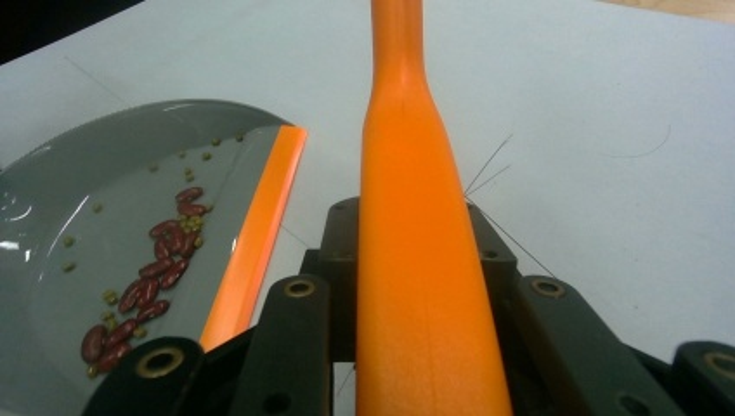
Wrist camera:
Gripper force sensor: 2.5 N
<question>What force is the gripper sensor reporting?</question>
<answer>The gripper force sensor reads 2.5 N.</answer>
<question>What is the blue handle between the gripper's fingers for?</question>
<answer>The handle is orange, not blue.</answer>
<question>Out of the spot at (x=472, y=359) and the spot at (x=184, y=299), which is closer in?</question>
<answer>spot at (x=472, y=359)</answer>
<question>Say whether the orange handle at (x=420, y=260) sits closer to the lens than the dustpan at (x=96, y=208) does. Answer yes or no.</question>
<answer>Yes.</answer>
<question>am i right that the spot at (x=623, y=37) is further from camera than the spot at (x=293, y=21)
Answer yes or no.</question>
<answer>No.</answer>
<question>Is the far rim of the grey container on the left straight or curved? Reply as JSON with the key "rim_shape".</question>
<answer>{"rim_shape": "curved"}</answer>
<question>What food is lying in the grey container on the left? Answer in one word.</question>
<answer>Beans</answer>
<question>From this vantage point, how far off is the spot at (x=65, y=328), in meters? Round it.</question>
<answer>0.18</answer>
